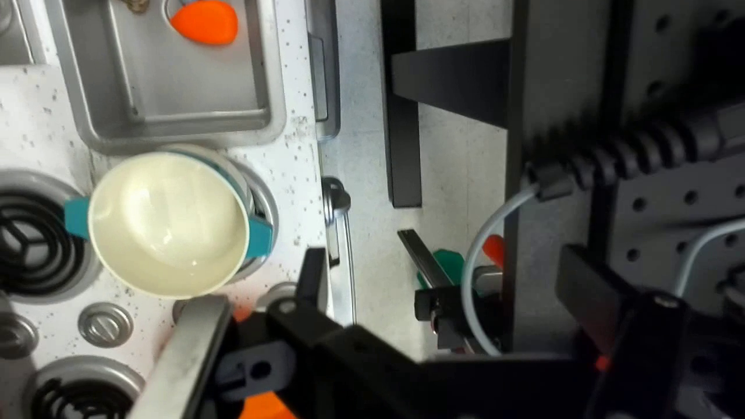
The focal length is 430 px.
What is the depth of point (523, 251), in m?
0.210
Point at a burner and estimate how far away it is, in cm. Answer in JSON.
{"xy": [265, 194], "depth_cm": 40.8}
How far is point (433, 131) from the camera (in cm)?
97.4
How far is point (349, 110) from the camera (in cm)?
92.1
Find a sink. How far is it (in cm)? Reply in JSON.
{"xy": [187, 87], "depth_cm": 44.7}
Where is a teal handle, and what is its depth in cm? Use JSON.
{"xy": [261, 237], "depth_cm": 38.2}
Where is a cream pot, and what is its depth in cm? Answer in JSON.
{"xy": [165, 227], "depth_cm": 37.7}
